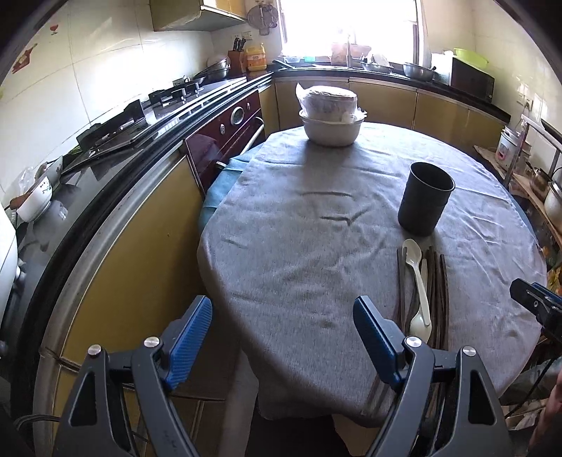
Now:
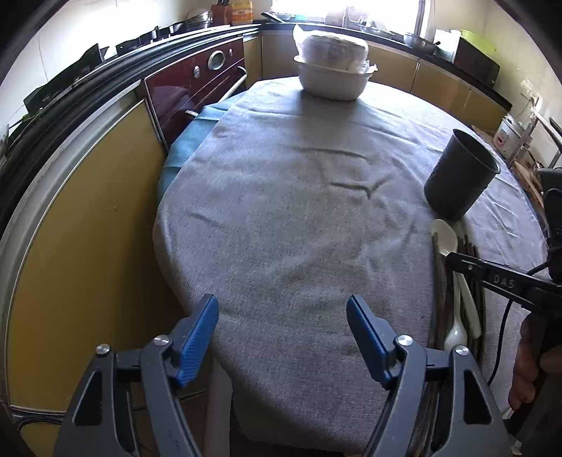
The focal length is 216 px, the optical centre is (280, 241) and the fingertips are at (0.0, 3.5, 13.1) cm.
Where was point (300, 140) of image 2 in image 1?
[302, 186]
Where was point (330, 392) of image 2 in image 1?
[311, 352]
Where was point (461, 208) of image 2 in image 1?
[427, 226]
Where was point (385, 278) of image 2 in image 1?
[355, 279]
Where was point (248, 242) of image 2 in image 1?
[262, 256]
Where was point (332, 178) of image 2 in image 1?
[322, 213]
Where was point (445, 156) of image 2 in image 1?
[407, 186]
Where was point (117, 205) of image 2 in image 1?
[170, 232]
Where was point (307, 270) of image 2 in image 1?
[300, 273]
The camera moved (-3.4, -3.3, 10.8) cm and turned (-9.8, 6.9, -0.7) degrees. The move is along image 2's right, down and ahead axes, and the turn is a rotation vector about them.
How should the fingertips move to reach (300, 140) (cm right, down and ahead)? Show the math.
Match in image 1: (302, 186)
Lens distortion: small
Corrected for the turn = (302, 186) rotated by (9.8, -6.9, 0.7) degrees = (277, 145)
Parallax in x = 277 - 300 = -23 px
Pixels from centre = 277 - 280 = -3 px
Depth = (focal length * move right - pixels from centre * move ahead) / parallax = (216 * (-3.4) - (-3) * 10.8) / (-23) = (-734.4 - (-32.4)) / (-23) = -702 / (-23) = 30.5 cm
Right of the camera ≈ 3.0 cm
Down from the camera ≈ -15.4 cm
From the fingertips = (right, down, depth) - fingertips = (3.0, -15.4, 30.5) - (0.0, 3.5, 13.1) = (3.0, -18.9, 17.4) cm
Would the fingertips close on that exact spot? no
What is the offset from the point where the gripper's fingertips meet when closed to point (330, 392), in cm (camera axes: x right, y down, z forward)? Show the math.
Match in image 1: (311, 352)
Lens distortion: too large to triangulate
Depth by eye ≈ 13.9 cm
Right of the camera ≈ 4.0 cm
Down from the camera ≈ 12.1 cm
From the fingertips = (right, down, depth) - fingertips = (4.0, 12.1, 13.9) - (0.0, 3.5, 13.1) = (4.0, 8.6, 0.8) cm
Would the fingertips close on that exact spot? no
